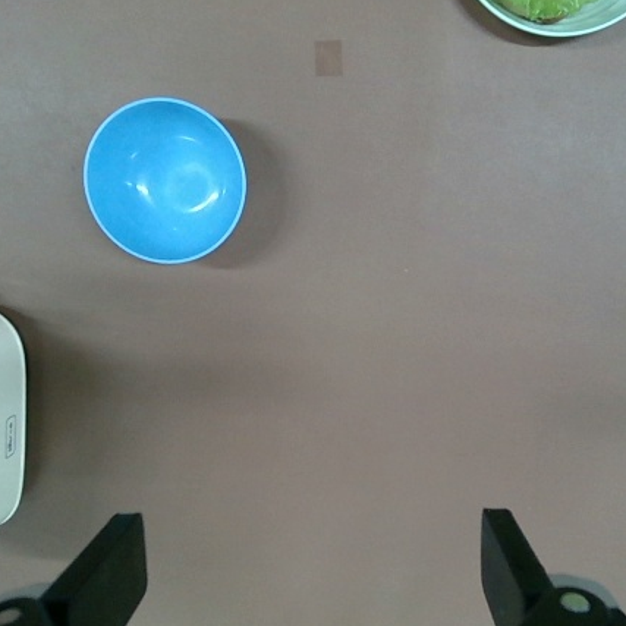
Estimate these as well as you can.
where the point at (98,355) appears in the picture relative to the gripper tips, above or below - above
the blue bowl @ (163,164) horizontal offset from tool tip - left: 157 millimetres
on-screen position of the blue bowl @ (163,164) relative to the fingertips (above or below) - above
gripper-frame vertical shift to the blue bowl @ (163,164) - up: 158 millimetres
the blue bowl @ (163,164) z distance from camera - 502 millimetres
